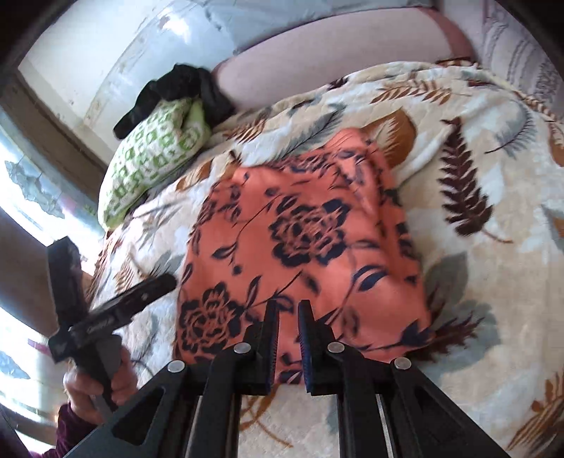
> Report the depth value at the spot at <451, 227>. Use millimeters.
The depth is 161 millimeters.
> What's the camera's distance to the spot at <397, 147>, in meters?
0.244 meters from the camera.
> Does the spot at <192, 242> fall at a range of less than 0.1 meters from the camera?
nope
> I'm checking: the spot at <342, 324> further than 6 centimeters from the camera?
yep
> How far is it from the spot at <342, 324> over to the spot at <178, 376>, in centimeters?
Around 10.2 centimeters.
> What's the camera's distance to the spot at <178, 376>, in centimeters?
5.9 centimeters from the camera.
